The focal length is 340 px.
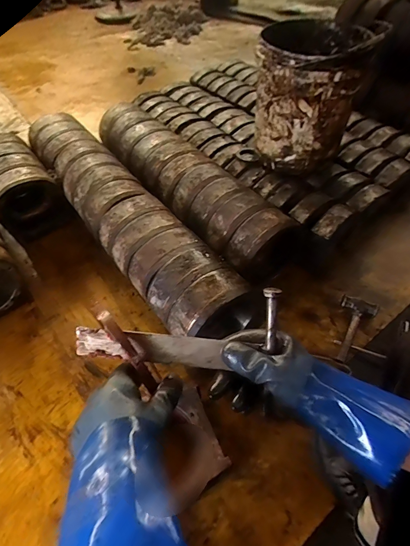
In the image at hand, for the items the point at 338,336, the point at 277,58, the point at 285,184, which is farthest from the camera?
the point at 285,184

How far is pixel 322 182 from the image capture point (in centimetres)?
106.1

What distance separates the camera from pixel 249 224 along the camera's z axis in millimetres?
893

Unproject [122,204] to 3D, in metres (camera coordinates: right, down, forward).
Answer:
(-0.235, -0.194, 0.958)

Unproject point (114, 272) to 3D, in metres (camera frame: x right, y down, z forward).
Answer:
(-0.295, -0.002, 1.095)

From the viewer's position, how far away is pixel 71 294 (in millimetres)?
1077

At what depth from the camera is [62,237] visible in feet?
4.049

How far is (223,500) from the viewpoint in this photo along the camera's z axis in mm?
702

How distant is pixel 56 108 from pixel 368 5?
143.7 cm

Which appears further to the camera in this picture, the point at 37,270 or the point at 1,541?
the point at 37,270

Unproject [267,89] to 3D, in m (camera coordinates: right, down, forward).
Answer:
(0.167, -0.493, 0.906)

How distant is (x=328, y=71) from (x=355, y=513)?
90.4cm

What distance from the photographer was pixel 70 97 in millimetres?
1805

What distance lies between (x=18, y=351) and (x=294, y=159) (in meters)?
0.976

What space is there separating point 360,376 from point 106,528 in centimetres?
75.0

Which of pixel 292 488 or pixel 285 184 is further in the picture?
pixel 285 184

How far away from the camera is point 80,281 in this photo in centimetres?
110.2

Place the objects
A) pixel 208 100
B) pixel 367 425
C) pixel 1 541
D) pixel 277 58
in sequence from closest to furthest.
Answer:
pixel 367 425, pixel 1 541, pixel 277 58, pixel 208 100

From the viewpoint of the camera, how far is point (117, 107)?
1.274 metres

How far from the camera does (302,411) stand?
1.112ft

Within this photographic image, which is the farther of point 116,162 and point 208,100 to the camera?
point 208,100

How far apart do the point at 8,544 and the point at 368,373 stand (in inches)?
34.44

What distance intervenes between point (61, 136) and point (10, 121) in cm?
73.7
